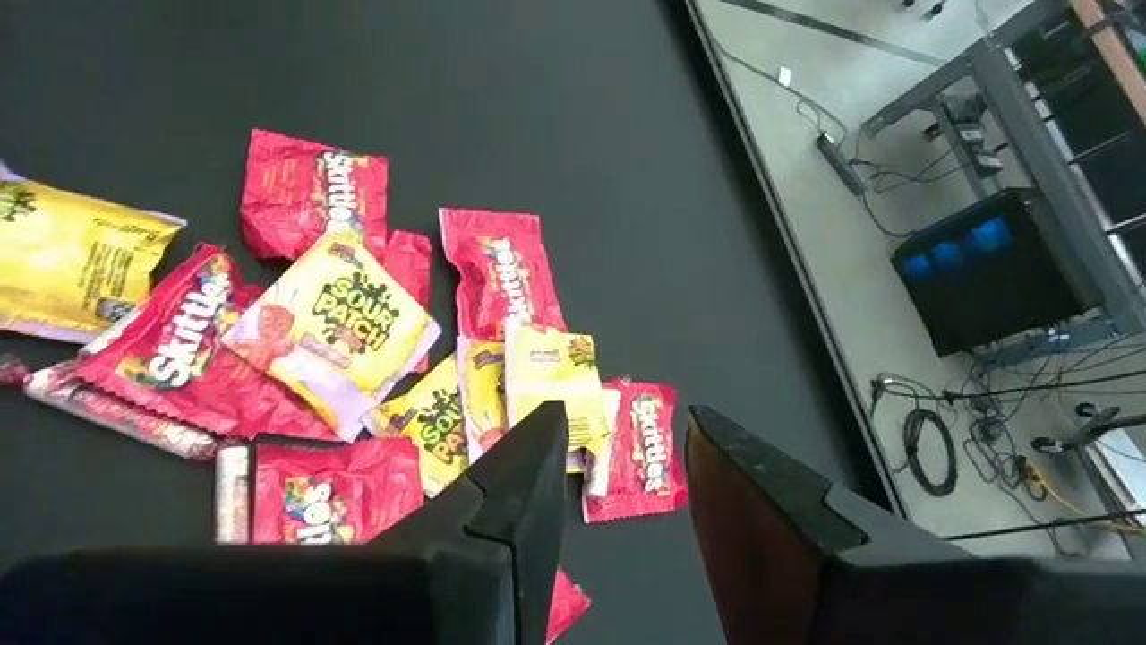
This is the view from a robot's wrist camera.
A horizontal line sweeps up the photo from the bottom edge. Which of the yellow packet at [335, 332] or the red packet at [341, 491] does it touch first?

The red packet

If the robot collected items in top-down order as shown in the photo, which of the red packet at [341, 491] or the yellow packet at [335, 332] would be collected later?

The red packet

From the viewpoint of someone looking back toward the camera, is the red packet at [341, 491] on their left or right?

Right

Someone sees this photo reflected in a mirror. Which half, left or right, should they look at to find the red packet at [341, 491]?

Right

